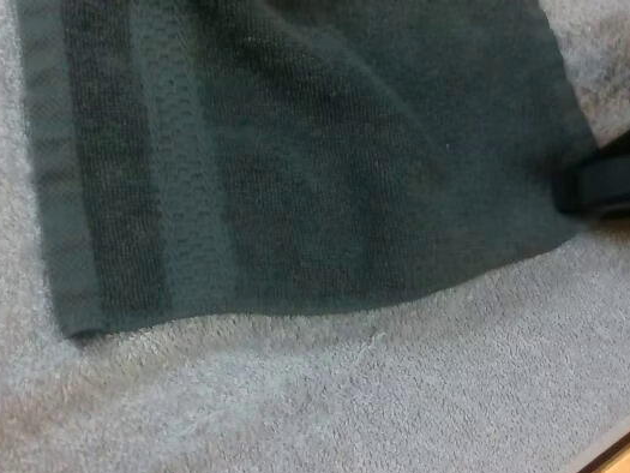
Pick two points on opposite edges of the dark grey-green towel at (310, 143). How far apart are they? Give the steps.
True span ≈ 27.0 cm
Endpoints: (35, 168), (584, 120)
Span in pixels = √((584 − 35)² + (168 − 120)²) = 551 px
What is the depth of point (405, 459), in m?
0.332
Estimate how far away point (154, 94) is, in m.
0.306
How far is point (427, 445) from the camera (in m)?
0.337
